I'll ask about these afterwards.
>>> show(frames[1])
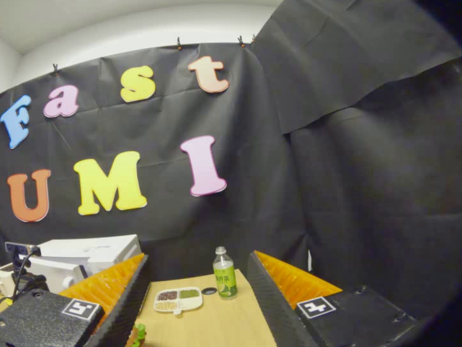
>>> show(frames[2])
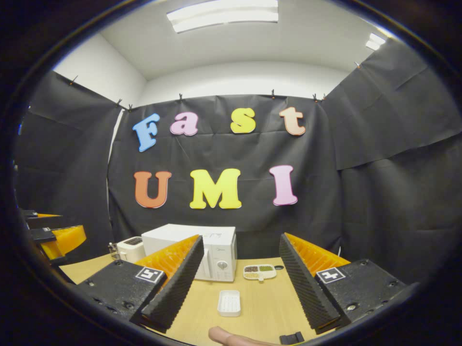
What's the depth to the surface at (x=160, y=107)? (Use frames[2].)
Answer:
~45.4 inches
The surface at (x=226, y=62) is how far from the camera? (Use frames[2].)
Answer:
~65.0 inches
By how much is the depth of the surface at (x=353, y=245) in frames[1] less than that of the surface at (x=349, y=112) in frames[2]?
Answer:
5.2 inches
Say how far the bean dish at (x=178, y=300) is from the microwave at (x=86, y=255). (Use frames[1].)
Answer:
~13.1 inches
